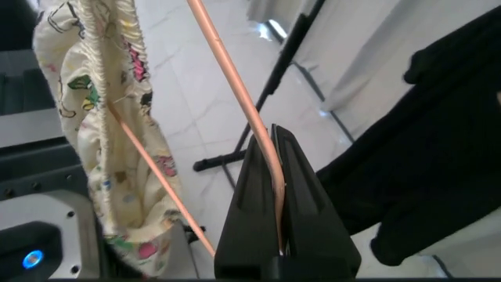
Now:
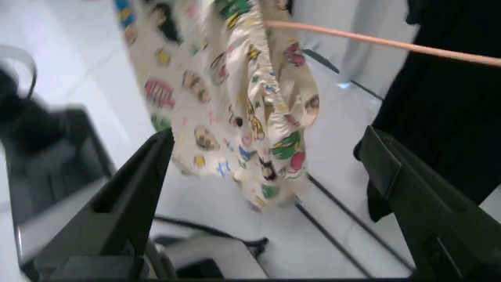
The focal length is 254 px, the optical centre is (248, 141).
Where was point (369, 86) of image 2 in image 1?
[345, 122]
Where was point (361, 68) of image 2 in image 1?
[344, 103]
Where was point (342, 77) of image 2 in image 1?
[325, 105]
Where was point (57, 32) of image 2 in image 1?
out of view
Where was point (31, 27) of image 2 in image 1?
out of view
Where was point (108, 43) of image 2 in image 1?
out of view
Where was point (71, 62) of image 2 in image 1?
out of view
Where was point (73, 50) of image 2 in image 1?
out of view
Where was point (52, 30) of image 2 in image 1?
out of view
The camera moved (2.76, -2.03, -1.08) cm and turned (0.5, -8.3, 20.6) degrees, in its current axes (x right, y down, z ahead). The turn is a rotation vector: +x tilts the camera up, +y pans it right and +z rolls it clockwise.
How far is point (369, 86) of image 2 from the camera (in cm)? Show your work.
In image 1: (345, 122)
Lens distortion: small
Without the rotation = (345, 122) rotated by (-0.5, 8.3, -20.6) degrees = (375, 81)
Disparity in x = 375 - 369 = 6 px, too small to triangulate
Depth by eye: about 155.6 cm
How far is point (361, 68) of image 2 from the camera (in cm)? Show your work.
In image 1: (344, 103)
Lens distortion: small
Without the rotation = (344, 103) rotated by (-0.5, 8.3, -20.6) degrees = (367, 63)
Disparity in x = 367 - 361 = 6 px, too small to triangulate
Depth by eye: about 154.1 cm
